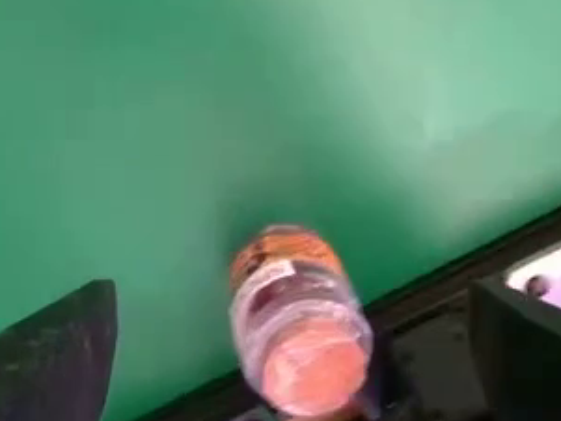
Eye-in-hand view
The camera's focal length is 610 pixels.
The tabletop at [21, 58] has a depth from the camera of 0.18 m.
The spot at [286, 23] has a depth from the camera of 0.19 m.
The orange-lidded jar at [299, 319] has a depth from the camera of 0.18 m.
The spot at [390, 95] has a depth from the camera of 0.20 m.
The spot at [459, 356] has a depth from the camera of 0.20 m.
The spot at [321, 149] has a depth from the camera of 0.21 m.
